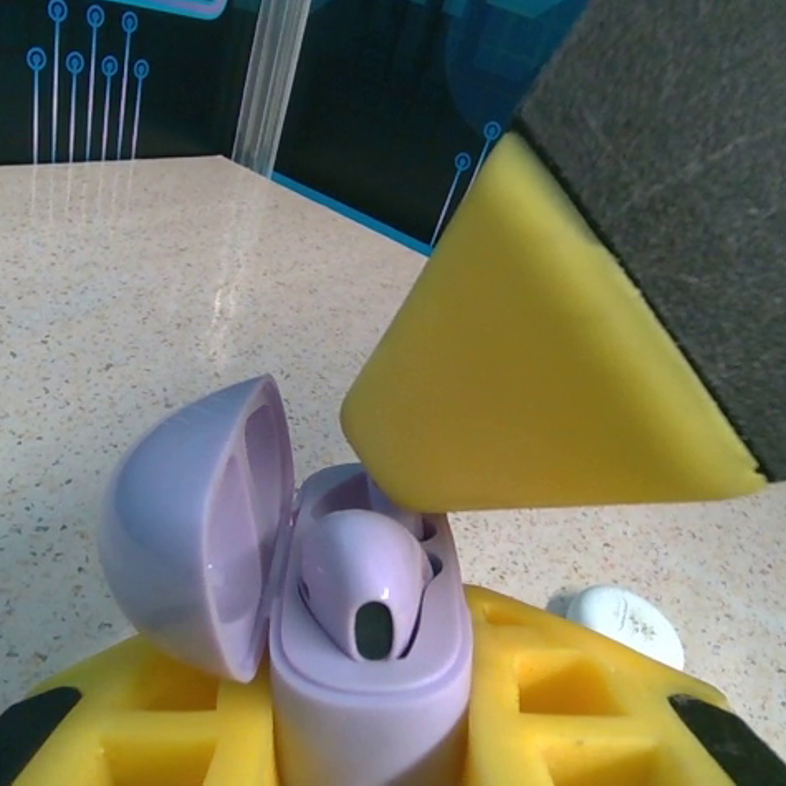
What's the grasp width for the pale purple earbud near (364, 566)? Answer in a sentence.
The estimated width of the pale purple earbud near (364, 566) is 0.5 inches.

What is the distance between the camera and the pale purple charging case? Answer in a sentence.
In camera coordinates, the pale purple charging case has a depth of 2.2 inches.

